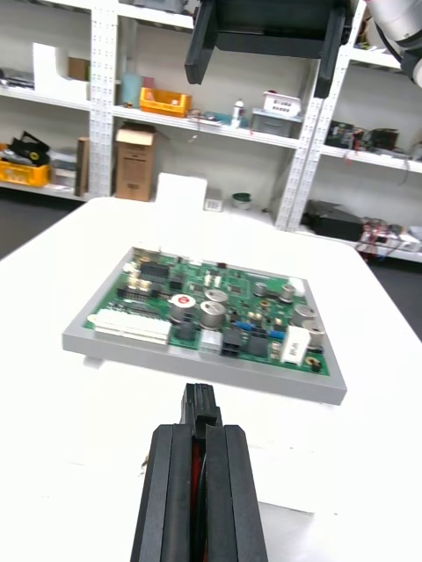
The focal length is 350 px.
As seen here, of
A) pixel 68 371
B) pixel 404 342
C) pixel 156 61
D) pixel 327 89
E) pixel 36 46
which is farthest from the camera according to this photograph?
pixel 156 61

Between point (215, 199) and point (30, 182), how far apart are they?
1.410 metres

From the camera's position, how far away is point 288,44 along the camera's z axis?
0.925 ft

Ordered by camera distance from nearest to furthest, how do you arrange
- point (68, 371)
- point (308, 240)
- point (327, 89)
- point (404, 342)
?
point (327, 89), point (68, 371), point (404, 342), point (308, 240)

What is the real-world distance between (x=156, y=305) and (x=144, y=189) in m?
2.408

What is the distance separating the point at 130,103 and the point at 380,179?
80.46 inches

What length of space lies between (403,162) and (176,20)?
5.817 feet

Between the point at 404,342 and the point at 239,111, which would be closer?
the point at 404,342

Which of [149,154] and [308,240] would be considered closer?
[308,240]

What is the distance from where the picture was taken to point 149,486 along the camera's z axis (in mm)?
80

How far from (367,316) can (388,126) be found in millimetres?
2661

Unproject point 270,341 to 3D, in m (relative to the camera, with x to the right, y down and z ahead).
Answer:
(0.048, 0.047, 0.264)

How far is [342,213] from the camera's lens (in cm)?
276.9

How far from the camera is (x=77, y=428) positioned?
13.12 inches

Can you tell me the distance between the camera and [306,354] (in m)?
0.256

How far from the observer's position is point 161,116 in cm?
228.4

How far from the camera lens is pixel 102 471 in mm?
300

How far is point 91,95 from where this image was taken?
224.4 cm

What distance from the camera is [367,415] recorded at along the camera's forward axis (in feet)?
1.369

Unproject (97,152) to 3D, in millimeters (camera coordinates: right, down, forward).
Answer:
(-774, -891, 2397)

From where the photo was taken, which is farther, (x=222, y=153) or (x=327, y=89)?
(x=222, y=153)

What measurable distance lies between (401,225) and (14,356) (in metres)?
3.275

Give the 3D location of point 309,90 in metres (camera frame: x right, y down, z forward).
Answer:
(0.690, -1.295, 2.340)
